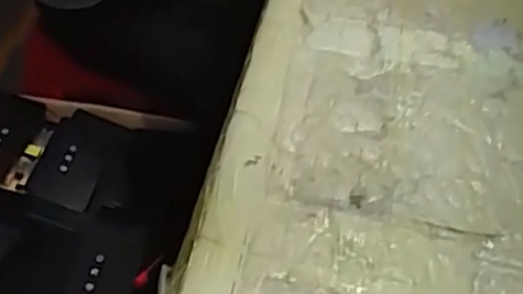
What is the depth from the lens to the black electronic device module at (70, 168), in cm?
89.9
